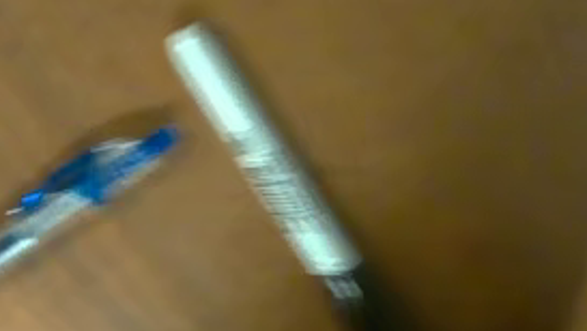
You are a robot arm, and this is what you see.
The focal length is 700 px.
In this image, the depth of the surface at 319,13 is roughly 8.9 inches.
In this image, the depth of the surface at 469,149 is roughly 9.6 inches.
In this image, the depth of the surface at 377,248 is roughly 9.4 inches.
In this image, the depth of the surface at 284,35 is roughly 8.8 inches.
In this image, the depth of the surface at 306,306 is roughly 9.2 inches.
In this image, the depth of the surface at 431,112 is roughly 9.4 inches.
